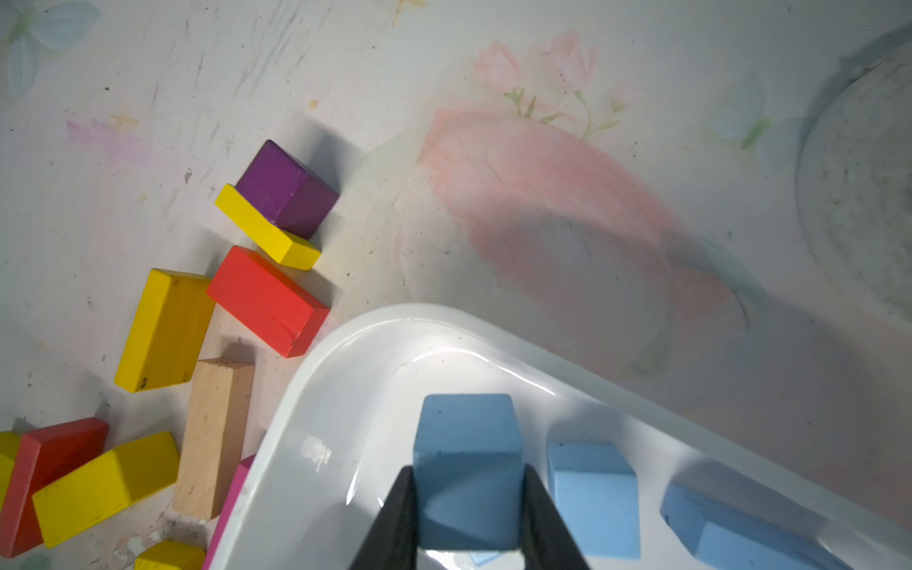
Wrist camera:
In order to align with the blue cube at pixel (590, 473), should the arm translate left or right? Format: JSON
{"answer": "right"}
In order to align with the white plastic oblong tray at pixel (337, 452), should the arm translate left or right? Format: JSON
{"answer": "left"}
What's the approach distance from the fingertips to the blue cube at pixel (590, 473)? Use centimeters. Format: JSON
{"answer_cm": 1.9}
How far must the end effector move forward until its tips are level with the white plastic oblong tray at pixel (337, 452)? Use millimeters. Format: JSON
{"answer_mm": 43}
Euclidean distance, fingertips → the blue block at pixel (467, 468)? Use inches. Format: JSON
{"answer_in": 0.5}
